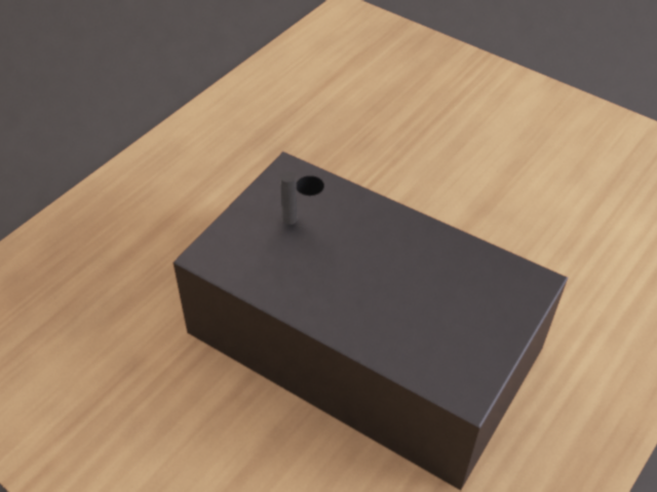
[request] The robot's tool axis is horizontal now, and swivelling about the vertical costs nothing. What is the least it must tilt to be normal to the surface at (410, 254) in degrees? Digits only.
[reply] 90
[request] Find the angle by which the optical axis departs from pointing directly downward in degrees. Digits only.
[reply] 41
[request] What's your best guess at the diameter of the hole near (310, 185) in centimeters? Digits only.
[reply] 1.2
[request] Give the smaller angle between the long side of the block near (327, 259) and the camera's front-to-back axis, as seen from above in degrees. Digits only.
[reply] 58
